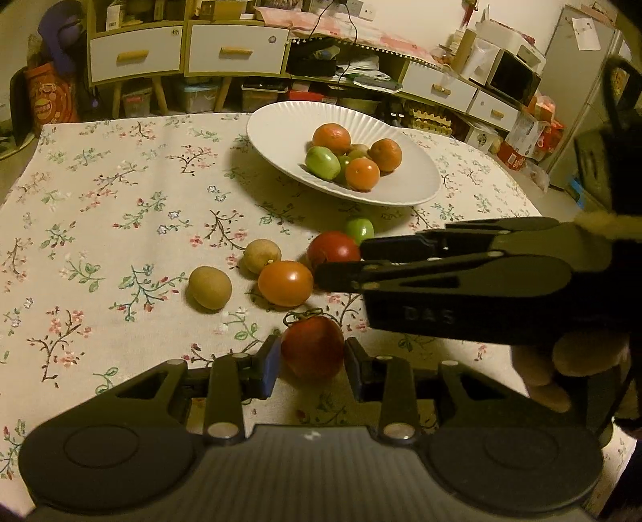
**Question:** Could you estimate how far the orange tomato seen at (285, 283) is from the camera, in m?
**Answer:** The camera is 0.18 meters from the orange tomato seen at (285, 283).

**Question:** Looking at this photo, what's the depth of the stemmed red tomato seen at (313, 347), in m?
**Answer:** It's roughly 0.14 meters from the lens.

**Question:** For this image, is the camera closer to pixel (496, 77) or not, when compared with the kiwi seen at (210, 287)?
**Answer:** no

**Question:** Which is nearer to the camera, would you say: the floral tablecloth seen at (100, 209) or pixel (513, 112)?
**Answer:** The floral tablecloth seen at (100, 209), I think.

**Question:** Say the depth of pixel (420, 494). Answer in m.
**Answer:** I'd say 0.04 meters.

